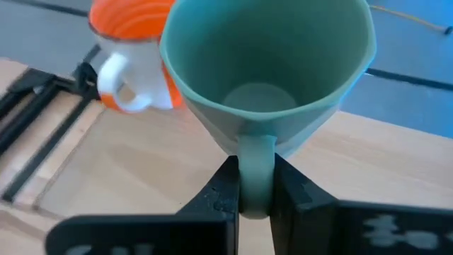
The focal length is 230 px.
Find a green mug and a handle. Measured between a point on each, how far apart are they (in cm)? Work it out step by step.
Green mug: pixel (267, 59), depth ~ 15.5 cm
Handle: pixel (257, 146), depth ~ 9.1 cm
Offset in the image plane ~ 5.6 cm
Depth offset = 15.5 - 9.1 = 6.4 cm
Distance = sqrt(offset in the image plane**2 + depth offset**2) = sqrt(5.6**2 + 6.4**2) = 8.5 cm
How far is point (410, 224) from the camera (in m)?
0.04
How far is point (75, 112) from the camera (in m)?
0.43
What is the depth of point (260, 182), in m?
0.09
